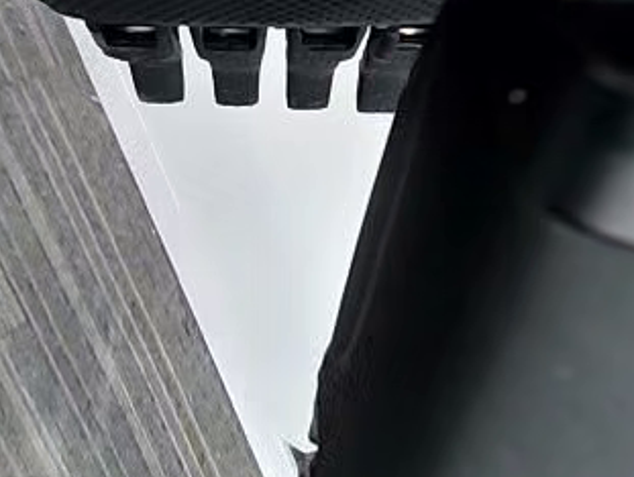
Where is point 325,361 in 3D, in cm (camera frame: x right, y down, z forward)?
(0.1, 1.4, 7.1)

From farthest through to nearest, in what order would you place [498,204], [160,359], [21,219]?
[160,359] > [21,219] > [498,204]

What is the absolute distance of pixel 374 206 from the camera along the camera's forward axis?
2.45 inches

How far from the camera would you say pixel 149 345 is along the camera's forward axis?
63.4 centimetres

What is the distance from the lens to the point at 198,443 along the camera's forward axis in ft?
2.19

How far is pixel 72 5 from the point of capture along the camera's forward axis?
8.1 cm

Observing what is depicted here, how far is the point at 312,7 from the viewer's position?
0.08 m

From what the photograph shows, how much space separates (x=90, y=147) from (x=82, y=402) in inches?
9.98

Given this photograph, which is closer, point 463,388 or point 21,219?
point 463,388

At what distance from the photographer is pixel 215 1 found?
0.08 meters

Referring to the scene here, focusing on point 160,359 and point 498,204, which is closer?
point 498,204

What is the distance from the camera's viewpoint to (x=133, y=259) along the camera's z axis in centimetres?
62.0

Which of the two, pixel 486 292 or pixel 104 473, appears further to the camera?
pixel 104 473

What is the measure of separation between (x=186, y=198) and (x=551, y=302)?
501 millimetres

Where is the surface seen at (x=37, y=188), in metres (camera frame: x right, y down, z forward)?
(-0.268, -0.048, 0.567)

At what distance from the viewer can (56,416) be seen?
58.5cm

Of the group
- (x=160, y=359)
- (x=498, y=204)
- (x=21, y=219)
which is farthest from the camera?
(x=160, y=359)

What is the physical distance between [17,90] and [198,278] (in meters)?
0.25

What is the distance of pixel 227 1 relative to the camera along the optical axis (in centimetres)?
8.2

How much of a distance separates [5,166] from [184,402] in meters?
0.30

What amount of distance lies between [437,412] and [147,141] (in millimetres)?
528

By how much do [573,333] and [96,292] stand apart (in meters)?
0.60

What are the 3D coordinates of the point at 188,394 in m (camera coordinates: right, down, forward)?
(-0.138, 0.167, 0.659)
